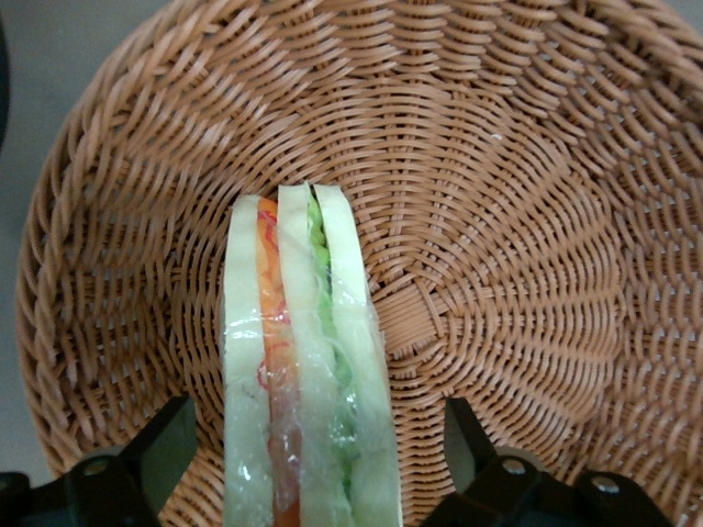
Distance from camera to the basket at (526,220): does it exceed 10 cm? Yes
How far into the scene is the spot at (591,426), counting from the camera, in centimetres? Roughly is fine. About 21 cm from the camera.
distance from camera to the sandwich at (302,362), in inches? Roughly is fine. Looks like 5 in.
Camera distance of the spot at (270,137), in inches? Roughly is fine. About 8 in from the camera.
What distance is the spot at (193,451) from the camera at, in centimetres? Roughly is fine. The camera is 15 cm from the spot at (193,451).
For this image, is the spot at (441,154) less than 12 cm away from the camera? No
